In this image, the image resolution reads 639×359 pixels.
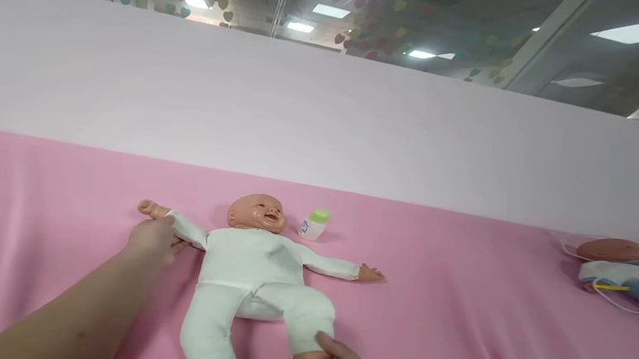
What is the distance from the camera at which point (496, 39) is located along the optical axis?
2.46m

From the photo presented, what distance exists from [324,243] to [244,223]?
0.721 ft

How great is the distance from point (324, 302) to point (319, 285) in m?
0.19

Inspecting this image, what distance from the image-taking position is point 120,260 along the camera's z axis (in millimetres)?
244

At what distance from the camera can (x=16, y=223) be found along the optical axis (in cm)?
31.9

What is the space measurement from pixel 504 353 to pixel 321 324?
379 millimetres

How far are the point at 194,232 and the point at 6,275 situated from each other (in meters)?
0.28

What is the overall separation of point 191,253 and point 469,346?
0.48 metres

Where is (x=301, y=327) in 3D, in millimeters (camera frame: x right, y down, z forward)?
(-14, 208, 259)

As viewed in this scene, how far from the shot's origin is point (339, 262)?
0.49m

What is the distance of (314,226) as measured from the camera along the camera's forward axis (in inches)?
23.29

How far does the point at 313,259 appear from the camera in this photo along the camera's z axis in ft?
1.53

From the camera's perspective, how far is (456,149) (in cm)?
117.8

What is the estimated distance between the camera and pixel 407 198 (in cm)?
126.6

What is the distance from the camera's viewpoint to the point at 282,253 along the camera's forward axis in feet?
1.37

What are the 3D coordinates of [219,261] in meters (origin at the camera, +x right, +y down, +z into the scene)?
(-0.145, 0.166, 0.357)

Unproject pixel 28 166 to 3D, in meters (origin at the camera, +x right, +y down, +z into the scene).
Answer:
(-0.696, -0.058, 0.481)

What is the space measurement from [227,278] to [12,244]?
0.36 m
